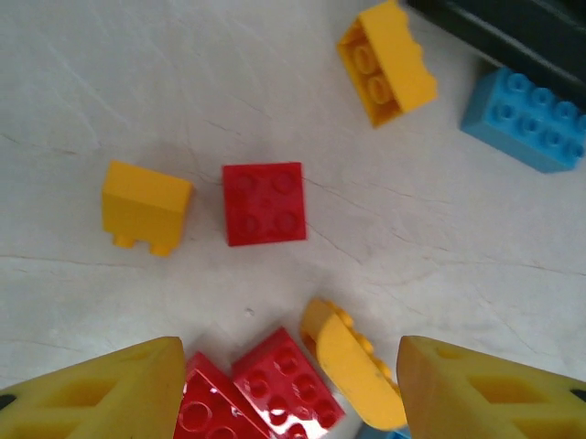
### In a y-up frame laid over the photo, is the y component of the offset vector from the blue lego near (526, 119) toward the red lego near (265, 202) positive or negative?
negative

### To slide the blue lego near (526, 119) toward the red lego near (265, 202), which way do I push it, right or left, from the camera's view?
left

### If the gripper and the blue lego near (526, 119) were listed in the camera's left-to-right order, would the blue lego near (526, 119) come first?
no

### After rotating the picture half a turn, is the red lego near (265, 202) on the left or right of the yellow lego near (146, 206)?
left

